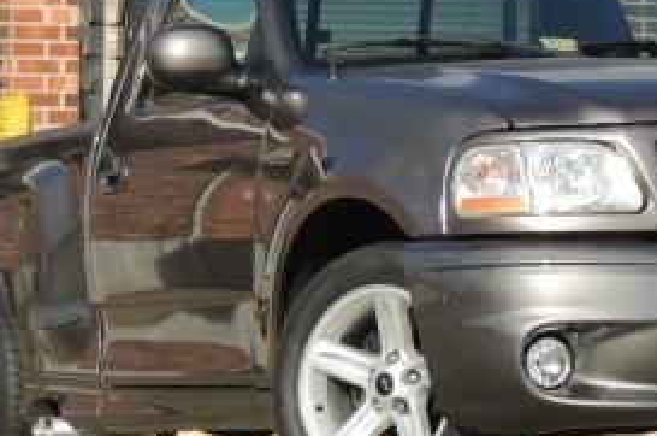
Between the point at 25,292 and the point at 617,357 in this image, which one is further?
the point at 25,292

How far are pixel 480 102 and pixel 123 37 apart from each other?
10.8 m

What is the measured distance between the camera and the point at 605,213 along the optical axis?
25.5 ft

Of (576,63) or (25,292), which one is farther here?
(25,292)

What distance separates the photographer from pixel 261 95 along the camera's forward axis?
8721 millimetres

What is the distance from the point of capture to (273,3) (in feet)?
29.5

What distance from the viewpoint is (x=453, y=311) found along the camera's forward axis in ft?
25.4

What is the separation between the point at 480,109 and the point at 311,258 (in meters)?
0.84

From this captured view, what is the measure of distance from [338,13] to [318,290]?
1.08 m

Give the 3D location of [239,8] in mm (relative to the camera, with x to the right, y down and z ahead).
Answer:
(-253, -596, 9203)

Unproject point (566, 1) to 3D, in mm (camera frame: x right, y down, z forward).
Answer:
(680, -619, 9193)

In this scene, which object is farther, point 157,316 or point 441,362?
point 157,316

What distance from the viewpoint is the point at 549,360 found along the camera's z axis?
7.67 meters

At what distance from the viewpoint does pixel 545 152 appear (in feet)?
25.6

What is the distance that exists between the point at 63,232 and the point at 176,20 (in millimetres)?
750

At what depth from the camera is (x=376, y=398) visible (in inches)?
318

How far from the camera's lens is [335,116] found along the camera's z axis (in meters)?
8.29

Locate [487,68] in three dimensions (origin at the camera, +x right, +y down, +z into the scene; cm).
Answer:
(41, -39, 838)

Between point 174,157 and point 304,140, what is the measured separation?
846mm

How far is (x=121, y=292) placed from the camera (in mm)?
9332

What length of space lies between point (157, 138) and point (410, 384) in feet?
5.04
